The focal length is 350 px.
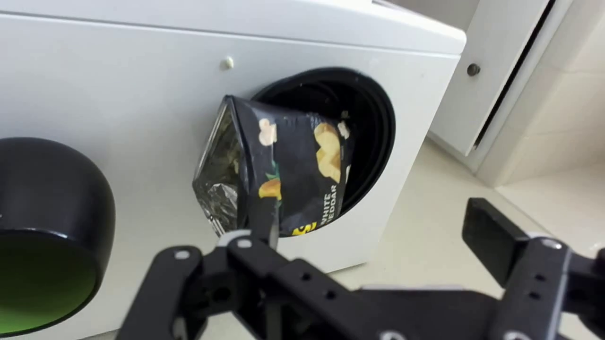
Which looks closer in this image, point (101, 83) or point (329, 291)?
point (329, 291)

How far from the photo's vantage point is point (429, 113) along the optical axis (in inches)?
17.10

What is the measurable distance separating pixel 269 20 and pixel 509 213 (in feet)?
2.839

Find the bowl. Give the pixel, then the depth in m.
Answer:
[378,137], 0.358 m

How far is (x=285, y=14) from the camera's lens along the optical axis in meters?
0.286

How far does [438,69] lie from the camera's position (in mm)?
391

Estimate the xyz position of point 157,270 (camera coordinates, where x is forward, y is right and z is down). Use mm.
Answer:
(100, -42, 28)

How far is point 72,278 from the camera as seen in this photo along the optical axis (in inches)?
8.09

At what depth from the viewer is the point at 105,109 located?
27.3cm

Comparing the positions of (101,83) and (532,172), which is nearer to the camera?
(101,83)

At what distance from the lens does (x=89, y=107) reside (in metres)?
0.268

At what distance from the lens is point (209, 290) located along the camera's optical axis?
0.364 feet

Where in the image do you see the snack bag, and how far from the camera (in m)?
[295,160], 0.254 m

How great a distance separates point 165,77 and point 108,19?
53 millimetres

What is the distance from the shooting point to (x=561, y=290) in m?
0.086

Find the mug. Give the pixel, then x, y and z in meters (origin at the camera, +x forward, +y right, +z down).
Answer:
(51, 193), at (0.204, -0.149, 0.013)

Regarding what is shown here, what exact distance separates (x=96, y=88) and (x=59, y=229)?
121 mm

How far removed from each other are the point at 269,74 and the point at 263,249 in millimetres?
229

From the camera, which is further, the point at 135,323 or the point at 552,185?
the point at 552,185

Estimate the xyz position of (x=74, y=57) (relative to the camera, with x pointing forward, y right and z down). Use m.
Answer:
(0.245, -0.162, -0.080)
